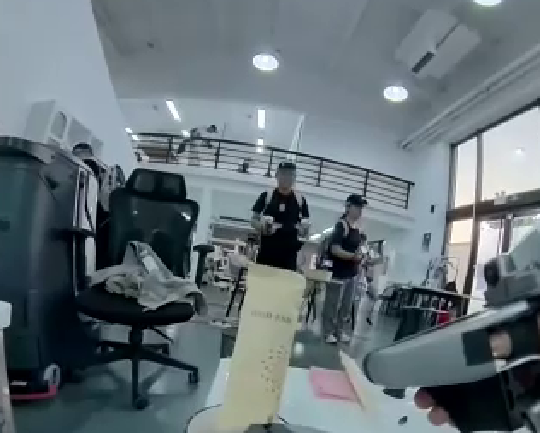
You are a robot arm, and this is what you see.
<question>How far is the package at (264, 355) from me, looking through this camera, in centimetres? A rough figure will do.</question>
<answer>17 centimetres</answer>
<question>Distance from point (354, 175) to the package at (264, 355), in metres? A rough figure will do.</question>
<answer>6.87 metres</answer>
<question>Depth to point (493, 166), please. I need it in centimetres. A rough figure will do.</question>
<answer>450 centimetres</answer>
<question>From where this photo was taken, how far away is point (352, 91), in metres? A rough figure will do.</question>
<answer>6.34 metres</answer>
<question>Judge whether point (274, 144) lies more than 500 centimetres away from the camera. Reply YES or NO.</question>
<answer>YES</answer>
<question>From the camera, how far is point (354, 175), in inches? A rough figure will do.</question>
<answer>260 inches</answer>
